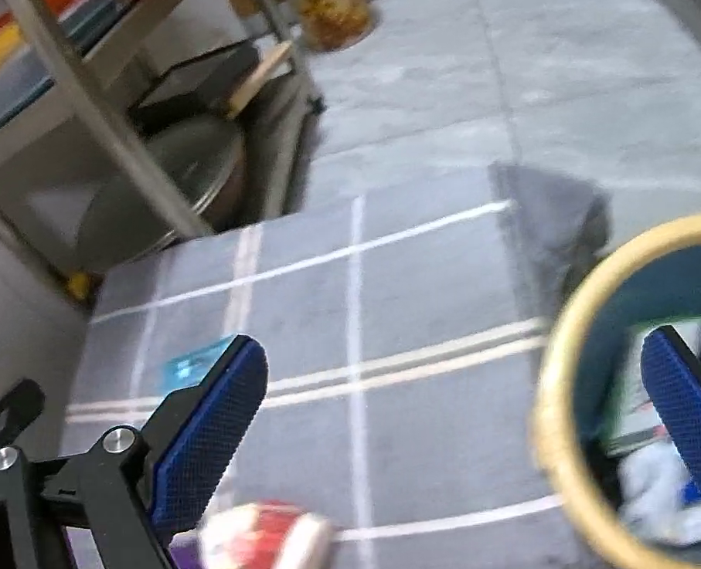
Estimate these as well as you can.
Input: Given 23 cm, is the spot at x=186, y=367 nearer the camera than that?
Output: no
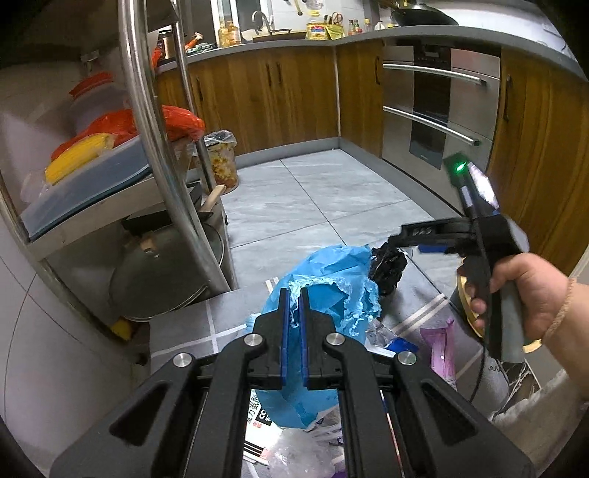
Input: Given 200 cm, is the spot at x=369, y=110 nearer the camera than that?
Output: yes
